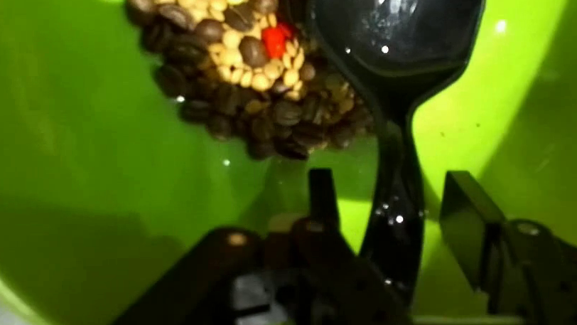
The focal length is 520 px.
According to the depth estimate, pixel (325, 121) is 17.5 cm from the camera.
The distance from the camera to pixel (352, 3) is 14.3 cm.
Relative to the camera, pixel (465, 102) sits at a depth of 18.6 cm.
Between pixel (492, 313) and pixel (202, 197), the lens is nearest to pixel (492, 313).
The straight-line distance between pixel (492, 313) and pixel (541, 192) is 5.4 cm.
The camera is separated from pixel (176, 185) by 15.4 cm.
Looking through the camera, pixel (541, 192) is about 16.8 cm away.
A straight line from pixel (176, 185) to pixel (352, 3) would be 7.3 cm long.
